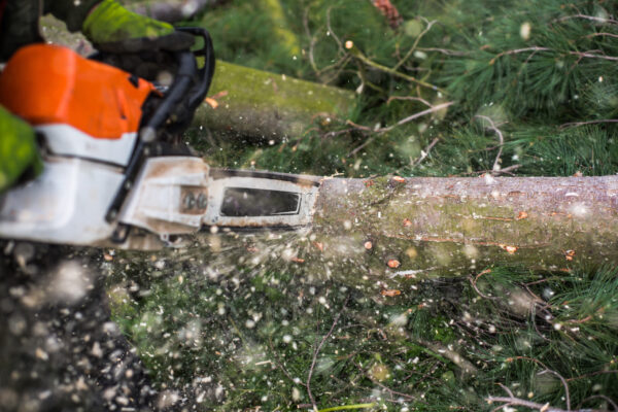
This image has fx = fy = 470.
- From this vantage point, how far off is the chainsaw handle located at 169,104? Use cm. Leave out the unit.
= 55.9
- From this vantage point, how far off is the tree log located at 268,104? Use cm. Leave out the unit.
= 92.4
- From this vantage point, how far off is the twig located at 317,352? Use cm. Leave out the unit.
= 80.3
